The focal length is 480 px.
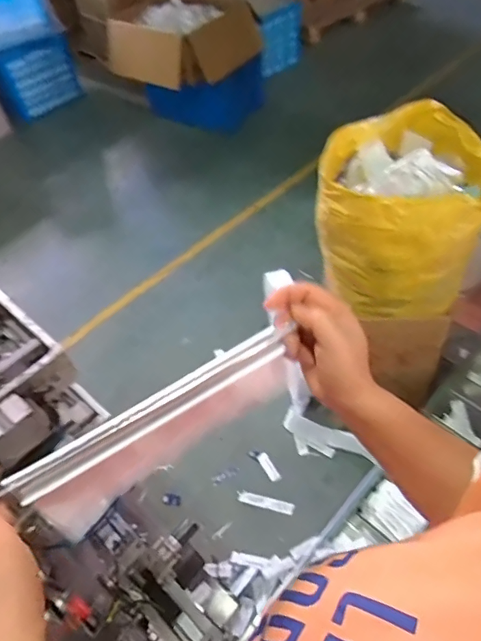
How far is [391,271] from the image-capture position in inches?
38.97

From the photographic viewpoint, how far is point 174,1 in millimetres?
2445

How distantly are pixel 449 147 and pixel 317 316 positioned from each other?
926 millimetres

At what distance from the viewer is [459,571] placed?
0.864 ft

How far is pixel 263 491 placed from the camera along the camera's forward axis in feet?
4.677

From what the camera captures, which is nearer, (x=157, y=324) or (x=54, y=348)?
(x=54, y=348)

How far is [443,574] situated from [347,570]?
0.205 feet

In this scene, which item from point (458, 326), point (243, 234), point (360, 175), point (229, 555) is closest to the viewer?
point (360, 175)

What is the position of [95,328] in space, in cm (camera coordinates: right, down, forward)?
(-52.4, 2.7, 174.4)

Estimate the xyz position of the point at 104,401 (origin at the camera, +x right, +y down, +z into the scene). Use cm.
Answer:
(-49.3, 29.2, 175.1)

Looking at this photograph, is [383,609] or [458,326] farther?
[458,326]

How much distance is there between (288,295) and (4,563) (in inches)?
10.44

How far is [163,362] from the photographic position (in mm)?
1814

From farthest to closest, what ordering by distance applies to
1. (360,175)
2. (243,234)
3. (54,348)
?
(243,234), (360,175), (54,348)

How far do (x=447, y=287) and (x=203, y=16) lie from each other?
218.7 cm

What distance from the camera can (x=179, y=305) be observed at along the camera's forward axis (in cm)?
180.8

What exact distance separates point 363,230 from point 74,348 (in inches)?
46.17

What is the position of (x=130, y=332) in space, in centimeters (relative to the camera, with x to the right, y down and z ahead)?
(-40.7, 4.5, 177.9)

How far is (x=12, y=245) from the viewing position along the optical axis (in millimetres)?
2439

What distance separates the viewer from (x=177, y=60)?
7.398 ft

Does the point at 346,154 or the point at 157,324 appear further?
the point at 157,324

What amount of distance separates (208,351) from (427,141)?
1.056 metres

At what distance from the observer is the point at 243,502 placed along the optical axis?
55.26 inches
